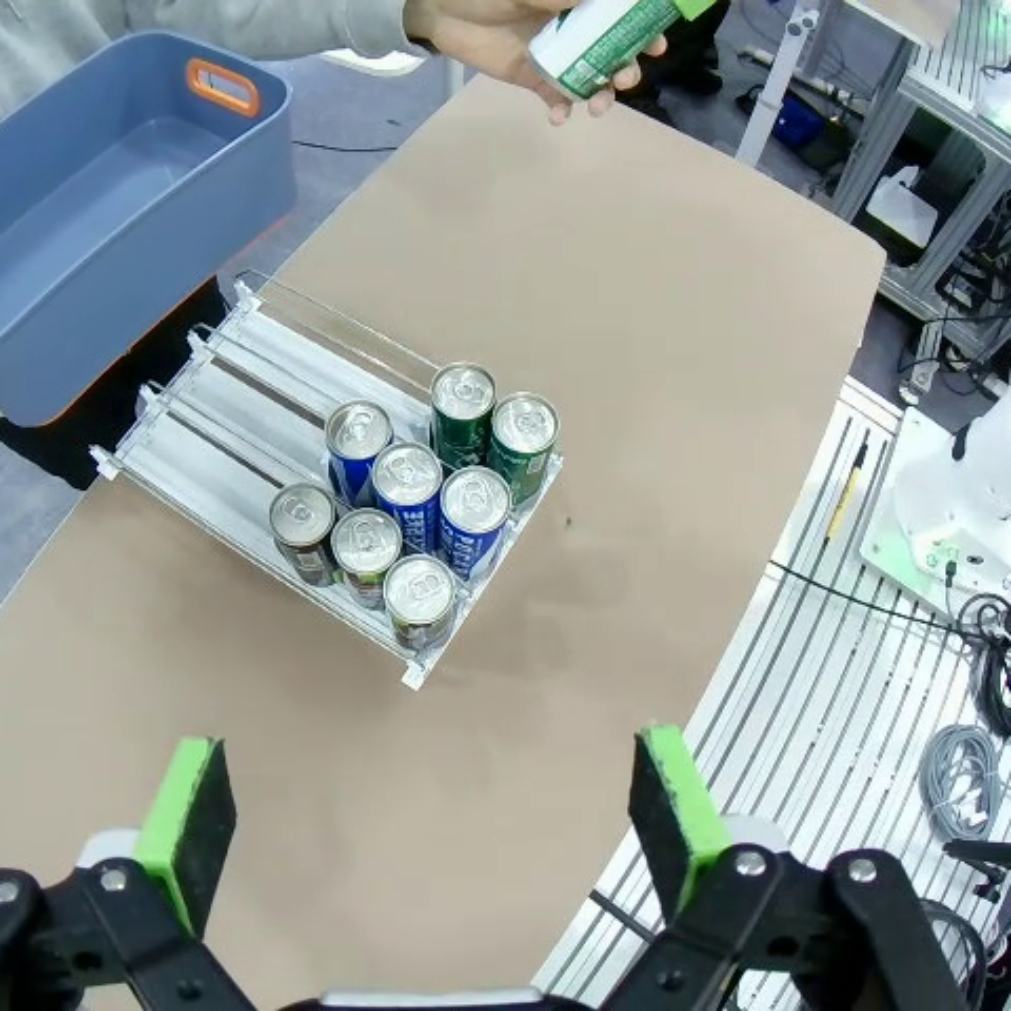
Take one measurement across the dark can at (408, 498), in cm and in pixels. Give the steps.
True size ≈ 4.4 cm
Opposite edges: (375, 498), (437, 498)
Apparent size = 437 − 375 = 62 px
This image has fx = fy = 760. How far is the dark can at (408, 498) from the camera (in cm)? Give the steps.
Distance = focal length × true size ÷ apparent size = 760 × 4.4 ÷ 62 = 53.9 cm
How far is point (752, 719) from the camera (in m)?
0.756
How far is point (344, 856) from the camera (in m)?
0.585
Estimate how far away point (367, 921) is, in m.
0.566
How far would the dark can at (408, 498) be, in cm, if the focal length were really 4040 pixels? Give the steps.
Distance = focal length × true size ÷ apparent size = 4040 × 4.4 ÷ 62 = 286.7 cm
